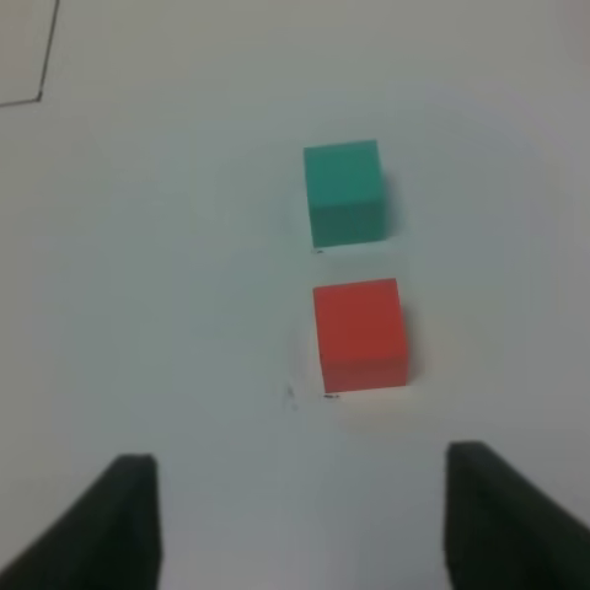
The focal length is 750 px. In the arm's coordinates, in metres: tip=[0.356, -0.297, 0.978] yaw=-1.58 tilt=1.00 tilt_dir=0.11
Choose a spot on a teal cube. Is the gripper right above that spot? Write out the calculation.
Teal cube: pixel (343, 192)
Going straight down, the gripper lands: below the picture
Offset right in the picture ≈ 0.013 m
Offset up in the picture ≈ 0.215 m
Picture right, in the arm's axes = (cos(yaw), sin(yaw)) = (cos(-1.58), sin(-1.58)) = (-0.009, -1.000)
Picture up, in the arm's axes = (-sin(yaw), cos(yaw)) = (1.000, -0.009)
Move = offset right × picture right + offset up × picture up = 0.013 × (-0.009, -1.000) + 0.215 × (1.000, -0.009) = (0.215, -0.015) m
Target = tip + move = (0.356, -0.297) + (0.215, -0.015) = (0.571, -0.312) m
Distance to move = √(0.215² + (-0.015)²) = 0.216 m
Lined up (within 0.02 m)? 0.216 ≥ 0.02, so no
